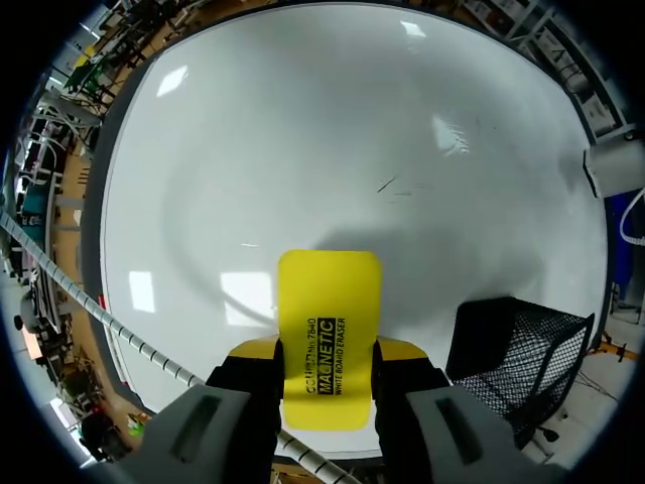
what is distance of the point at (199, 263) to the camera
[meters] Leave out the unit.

0.149

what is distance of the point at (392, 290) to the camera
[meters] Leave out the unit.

0.143

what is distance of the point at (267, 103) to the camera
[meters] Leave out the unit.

0.149

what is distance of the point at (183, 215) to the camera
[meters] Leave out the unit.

0.151

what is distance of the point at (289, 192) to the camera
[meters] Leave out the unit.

0.147

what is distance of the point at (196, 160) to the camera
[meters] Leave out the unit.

0.151

